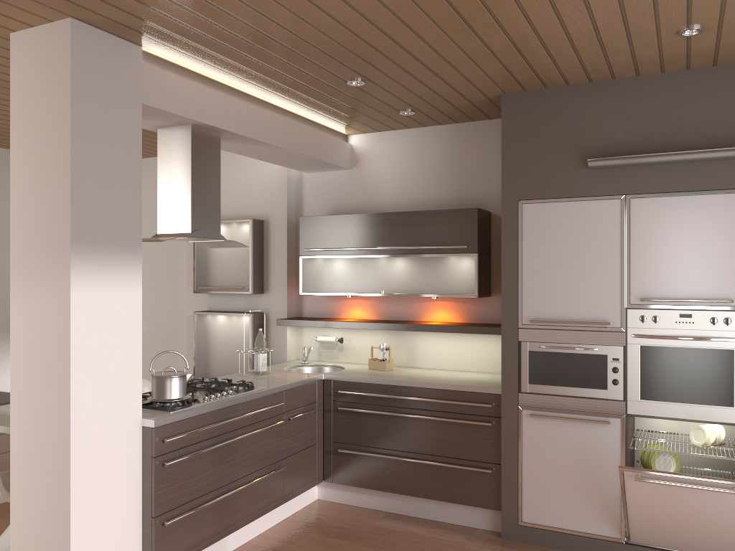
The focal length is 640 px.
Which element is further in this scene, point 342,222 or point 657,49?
point 342,222

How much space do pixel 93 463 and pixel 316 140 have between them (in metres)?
2.62

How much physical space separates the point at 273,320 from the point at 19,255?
246cm

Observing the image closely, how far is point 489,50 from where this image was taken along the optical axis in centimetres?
312

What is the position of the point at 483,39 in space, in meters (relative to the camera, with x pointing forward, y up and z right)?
(2.98, 1.10, 0.54)

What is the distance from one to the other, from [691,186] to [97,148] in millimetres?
2991

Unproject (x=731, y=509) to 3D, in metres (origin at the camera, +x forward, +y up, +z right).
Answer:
(3.06, -1.13, 1.75)

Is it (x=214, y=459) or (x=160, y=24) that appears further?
(x=214, y=459)

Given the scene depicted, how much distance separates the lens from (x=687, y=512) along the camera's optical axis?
319cm

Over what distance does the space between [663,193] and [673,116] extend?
0.41 meters

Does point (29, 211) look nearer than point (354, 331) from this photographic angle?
Yes

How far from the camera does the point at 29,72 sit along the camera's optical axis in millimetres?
2835

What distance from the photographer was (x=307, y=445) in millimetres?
4276

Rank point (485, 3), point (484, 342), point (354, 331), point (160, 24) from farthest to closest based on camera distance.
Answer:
point (354, 331), point (484, 342), point (160, 24), point (485, 3)

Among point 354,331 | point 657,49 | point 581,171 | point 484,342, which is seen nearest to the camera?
point 657,49

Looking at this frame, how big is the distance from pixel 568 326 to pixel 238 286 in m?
2.62

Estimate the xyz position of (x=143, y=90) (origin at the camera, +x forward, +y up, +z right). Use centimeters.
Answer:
(308, 90, -108)

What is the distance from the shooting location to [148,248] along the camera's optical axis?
595cm

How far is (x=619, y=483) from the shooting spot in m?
3.57

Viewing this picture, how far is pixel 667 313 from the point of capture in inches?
136

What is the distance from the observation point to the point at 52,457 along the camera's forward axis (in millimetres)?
2767

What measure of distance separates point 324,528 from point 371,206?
91.7 inches

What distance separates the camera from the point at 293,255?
517 cm
